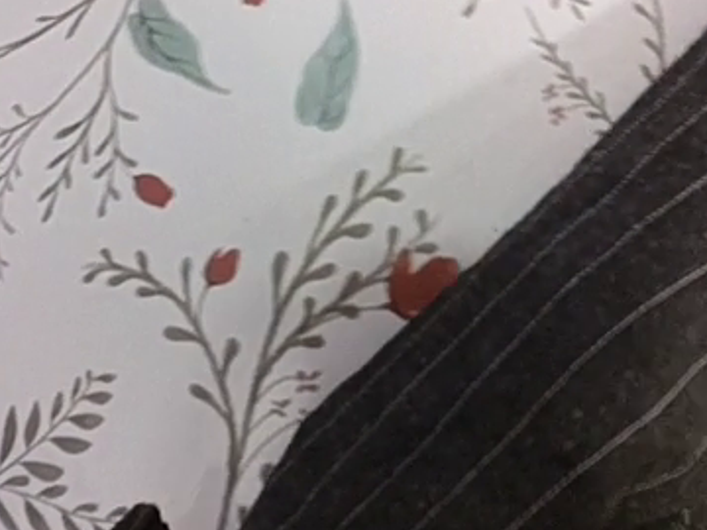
What depth would a depth sensor at the camera report for the spot at pixel <601, 218>? Use millimeters. Just the number. Answer: 115
Depth estimate for the spot at pixel <460, 265>, please. Use millimeters. Just the number. Answer: 132
What depth does the camera see the spot at pixel <108, 483> at? Use millimeters. Just the number. Answer: 137
hey which is further back, the spot at pixel <93, 220> or the spot at pixel <700, 203> Answer: spot at pixel <93, 220>
I want to know how far the spot at pixel <248, 481> is from the camera. Use millimeters. Just the number. Answer: 134
The spot at pixel <570, 207>: less than 60 mm from camera? Answer yes or no. Answer: No.
Measure the straight-line distance from the spot at pixel <601, 218> to the spot at pixel <460, 265>. Use millimeters. Just the number. Answer: 30
